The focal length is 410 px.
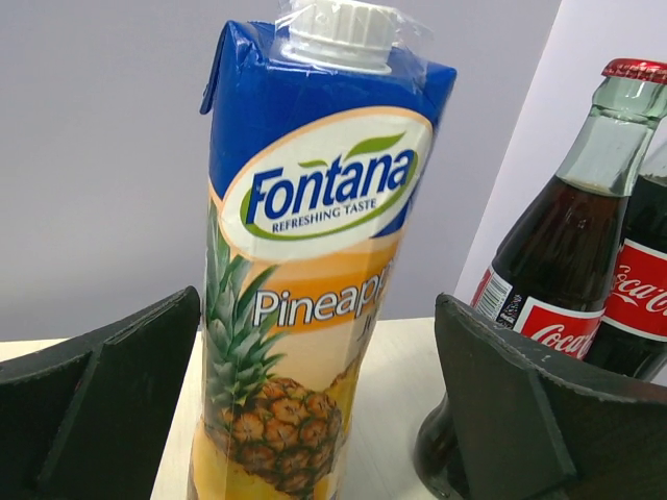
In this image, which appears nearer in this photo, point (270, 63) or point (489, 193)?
point (270, 63)

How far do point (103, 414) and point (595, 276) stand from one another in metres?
0.190

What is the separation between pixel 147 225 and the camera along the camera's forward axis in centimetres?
42.9

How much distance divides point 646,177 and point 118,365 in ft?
0.827

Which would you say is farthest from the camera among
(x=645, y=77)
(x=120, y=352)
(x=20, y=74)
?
(x=20, y=74)

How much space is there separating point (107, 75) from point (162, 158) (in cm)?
8.4

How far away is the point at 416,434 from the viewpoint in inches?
11.11

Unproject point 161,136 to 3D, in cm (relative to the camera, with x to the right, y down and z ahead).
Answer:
(-16.6, -11.2, 39.3)

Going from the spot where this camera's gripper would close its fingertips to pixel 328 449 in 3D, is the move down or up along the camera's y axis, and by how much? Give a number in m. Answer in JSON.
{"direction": "down", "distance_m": 0.058}

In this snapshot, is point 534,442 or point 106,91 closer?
point 534,442

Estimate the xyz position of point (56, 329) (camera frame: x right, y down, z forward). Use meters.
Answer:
(-0.302, 0.084, 0.443)

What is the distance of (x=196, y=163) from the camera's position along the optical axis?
0.419 m

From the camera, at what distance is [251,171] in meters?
0.108

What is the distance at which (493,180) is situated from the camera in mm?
618

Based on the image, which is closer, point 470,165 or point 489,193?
point 470,165

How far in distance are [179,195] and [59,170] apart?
10.8 cm

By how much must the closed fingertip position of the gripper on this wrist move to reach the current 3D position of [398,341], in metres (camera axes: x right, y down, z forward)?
(0.067, 0.063, 0.223)

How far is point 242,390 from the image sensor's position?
13.7 centimetres

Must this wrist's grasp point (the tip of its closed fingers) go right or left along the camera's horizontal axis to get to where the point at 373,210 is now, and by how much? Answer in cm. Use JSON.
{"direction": "right", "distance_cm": 1.7}

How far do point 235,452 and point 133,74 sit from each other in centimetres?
34.5

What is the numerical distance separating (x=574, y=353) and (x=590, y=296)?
28mm

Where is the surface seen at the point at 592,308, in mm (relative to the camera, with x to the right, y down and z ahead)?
(116, 25, 180)

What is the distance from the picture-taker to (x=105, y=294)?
0.447m

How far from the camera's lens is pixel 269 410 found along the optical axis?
0.459ft

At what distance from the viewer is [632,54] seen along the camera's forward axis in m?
0.444

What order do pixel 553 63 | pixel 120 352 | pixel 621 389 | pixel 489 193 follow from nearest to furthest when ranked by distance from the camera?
pixel 621 389, pixel 120 352, pixel 553 63, pixel 489 193

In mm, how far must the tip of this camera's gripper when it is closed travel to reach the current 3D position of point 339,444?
60
